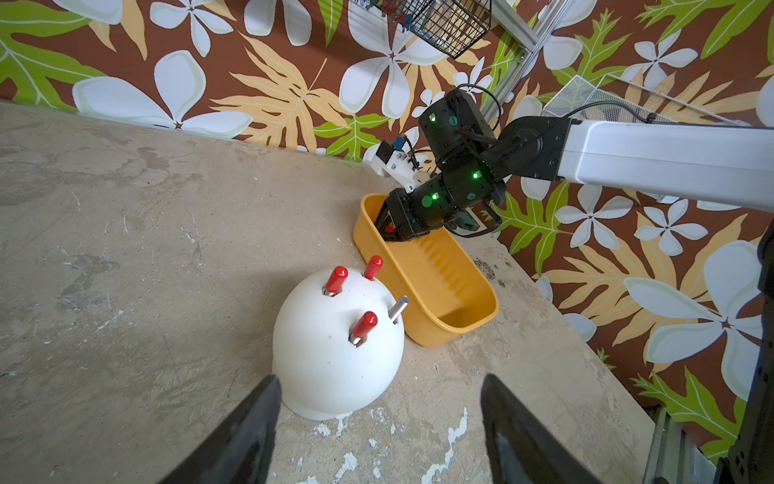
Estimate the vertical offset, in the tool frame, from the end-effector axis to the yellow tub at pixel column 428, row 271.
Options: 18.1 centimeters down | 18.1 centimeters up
18.1 centimeters down

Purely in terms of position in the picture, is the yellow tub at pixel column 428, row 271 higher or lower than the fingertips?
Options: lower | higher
higher

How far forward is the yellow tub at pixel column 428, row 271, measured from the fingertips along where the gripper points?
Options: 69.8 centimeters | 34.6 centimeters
34.6 centimeters

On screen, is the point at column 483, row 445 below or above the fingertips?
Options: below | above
below

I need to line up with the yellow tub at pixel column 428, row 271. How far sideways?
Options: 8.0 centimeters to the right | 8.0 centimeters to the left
8.0 centimeters to the right

